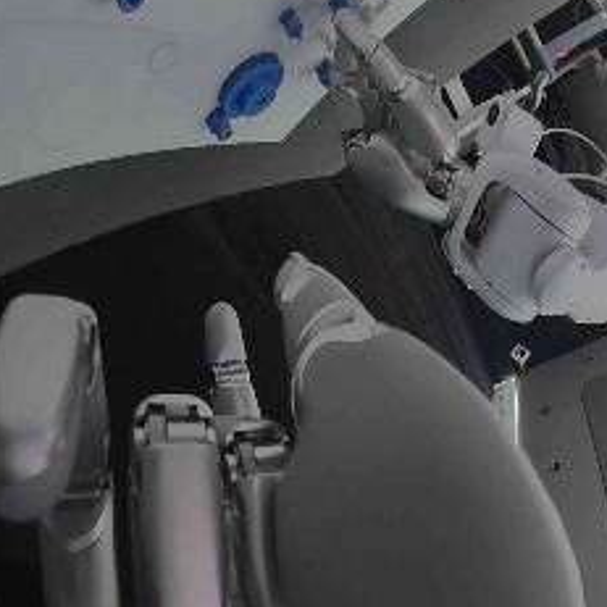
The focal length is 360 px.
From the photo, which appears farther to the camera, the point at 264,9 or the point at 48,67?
the point at 264,9

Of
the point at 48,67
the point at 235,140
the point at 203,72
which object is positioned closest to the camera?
the point at 48,67

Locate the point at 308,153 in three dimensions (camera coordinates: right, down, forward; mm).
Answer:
(9, -208, 599)

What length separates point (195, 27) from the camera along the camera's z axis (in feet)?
0.65

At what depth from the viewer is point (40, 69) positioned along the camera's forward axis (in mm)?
148

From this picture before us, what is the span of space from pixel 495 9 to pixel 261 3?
0.41 meters

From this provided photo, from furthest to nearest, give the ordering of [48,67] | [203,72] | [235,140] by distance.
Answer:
[235,140] → [203,72] → [48,67]

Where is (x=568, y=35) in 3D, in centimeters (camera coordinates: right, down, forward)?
(92.8, -82.2, 95.9)

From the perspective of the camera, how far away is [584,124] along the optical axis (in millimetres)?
1135

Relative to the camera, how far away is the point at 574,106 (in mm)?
1162

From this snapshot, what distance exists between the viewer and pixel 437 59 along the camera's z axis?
51.3 cm

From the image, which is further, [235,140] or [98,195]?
[235,140]

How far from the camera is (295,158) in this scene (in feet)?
1.92

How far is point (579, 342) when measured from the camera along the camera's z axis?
240.8 cm

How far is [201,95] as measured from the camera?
10.80 inches

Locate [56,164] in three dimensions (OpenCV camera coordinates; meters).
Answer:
(-0.175, -0.087, 0.216)

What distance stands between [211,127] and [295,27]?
0.11 m

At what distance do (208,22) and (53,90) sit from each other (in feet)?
0.33

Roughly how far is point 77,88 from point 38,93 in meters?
0.03

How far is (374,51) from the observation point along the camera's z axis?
232 millimetres

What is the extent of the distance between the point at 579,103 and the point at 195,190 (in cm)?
155.1

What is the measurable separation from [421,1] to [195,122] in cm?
25.3

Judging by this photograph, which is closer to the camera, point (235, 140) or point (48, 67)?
point (48, 67)
